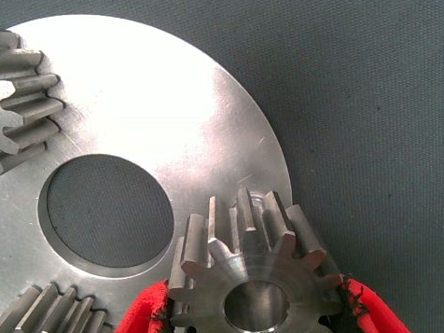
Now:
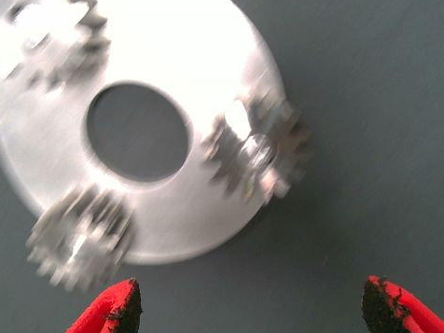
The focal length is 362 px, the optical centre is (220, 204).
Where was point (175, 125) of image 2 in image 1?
[155, 201]
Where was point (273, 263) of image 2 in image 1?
out of view
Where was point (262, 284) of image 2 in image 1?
out of view
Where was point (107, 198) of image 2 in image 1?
[73, 297]
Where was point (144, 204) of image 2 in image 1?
[122, 296]
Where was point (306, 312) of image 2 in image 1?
out of view
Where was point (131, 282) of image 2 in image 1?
on the gripper
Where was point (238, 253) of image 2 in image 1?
out of view
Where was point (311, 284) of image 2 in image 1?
out of view
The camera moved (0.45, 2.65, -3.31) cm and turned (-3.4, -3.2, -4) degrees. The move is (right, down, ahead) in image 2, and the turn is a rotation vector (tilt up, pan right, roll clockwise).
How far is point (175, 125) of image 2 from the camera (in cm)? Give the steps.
In image 1: (155, 201)
Lens distortion: small
Without the rotation = (155, 201) rotated by (3.4, 3.2, 4) degrees = (177, 176)
Shift in y = 176 − 125 = 51 px
Pixels from centre = 176 − 204 = -28 px
Depth = (focal length × move down − pixels from centre × move ahead) / shift = (362 × 2.65 − (-28) × (-3.31)) / 51 = (959.3 − 92.68) / 51 = 866.62 / 51 = 17.0 cm
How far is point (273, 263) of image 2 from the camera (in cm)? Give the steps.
In image 1: out of view, so can't triangulate
Depth ≈ 19.8 cm
